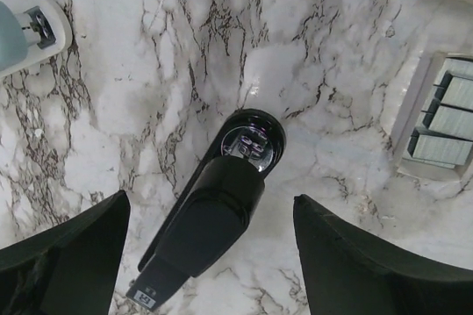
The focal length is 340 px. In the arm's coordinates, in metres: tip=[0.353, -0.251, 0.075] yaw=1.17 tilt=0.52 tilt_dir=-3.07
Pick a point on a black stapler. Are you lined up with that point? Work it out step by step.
Black stapler: at (210, 212)
Going straight down, the gripper lands at: (210, 202)
Error right in the image ≈ 0.003 m
Error up in the image ≈ 0.003 m
Image right, in the arm's axes = (cos(yaw), sin(yaw)) = (cos(1.17), sin(1.17)) = (0.390, 0.921)
Image up, in the arm's axes = (-sin(yaw), cos(yaw)) = (-0.921, 0.390)
Move = error right × image right + error up × image up = 0.003 × (0.390, 0.921) + 0.003 × (-0.921, 0.390) = (-0.002, 0.004) m
Goal = tip + move = (0.353, -0.251) + (-0.002, 0.004) = (0.351, -0.247) m
Length of the move = √((-0.002)² + 0.004²) = 0.004 m
Lined up (within 0.02 m)? 0.004 < 0.02, so yes
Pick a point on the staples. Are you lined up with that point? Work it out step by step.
Staples: at (455, 111)
Going straight down, the gripper lands at: (210, 202)
Error right in the image ≈ 0.100 m
Error up in the image ≈ 0.036 m
Image right, in the arm's axes = (cos(yaw), sin(yaw)) = (cos(1.17), sin(1.17)) = (0.390, 0.921)
Image up, in the arm's axes = (-sin(yaw), cos(yaw)) = (-0.921, 0.390)
Move = error right × image right + error up × image up = 0.100 × (0.390, 0.921) + 0.036 × (-0.921, 0.390) = (0.006, 0.106) m
Goal = tip + move = (0.353, -0.251) + (0.006, 0.106) = (0.359, -0.145) m
Length of the move = √(0.006² + 0.106²) = 0.106 m
Lined up (within 0.02 m)? 0.106 ≥ 0.02, so no
